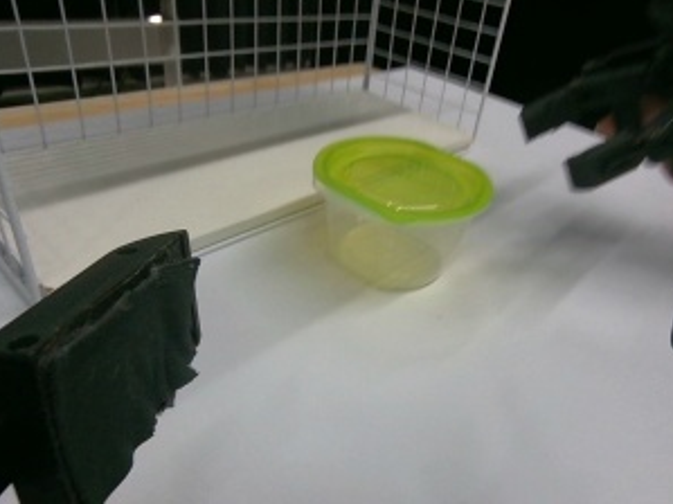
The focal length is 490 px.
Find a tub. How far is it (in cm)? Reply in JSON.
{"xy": [401, 210], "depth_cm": 25.3}
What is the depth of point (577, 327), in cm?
29.3
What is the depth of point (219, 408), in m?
0.21
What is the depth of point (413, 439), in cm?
21.1
